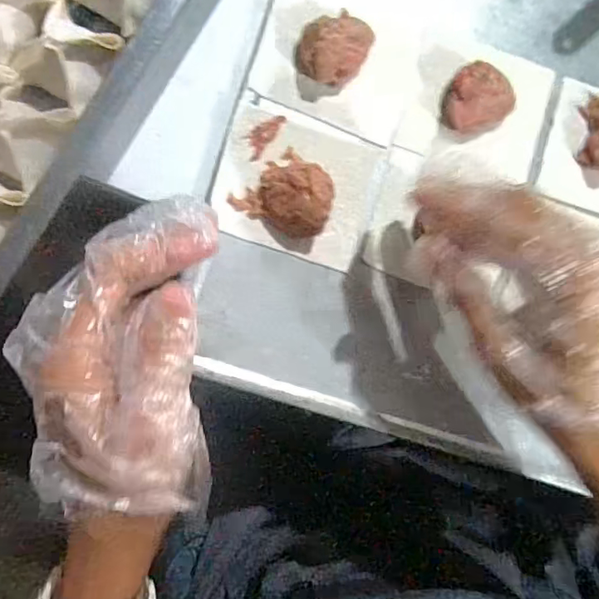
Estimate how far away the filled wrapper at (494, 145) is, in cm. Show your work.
Edges: (410, 98), (540, 137)
Physical size ≈ 7.8 cm
Size in pixels = √((540 - 410)² + (137 - 98)²) = 136 px
Focal length ≈ 540 px
Distance from the camera = focal length × physical size / size in pixels = 540 × 7.8 / 136 = 31.0 cm
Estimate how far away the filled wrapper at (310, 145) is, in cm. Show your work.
Edges: (220, 158), (371, 210)
Physical size ≈ 8.7 cm
Size in pixels = √((371 - 220)² + (210 - 158)²) = 160 px
Distance from the camera = focal length × physical size / size in pixels = 540 × 8.7 / 160 = 29.4 cm
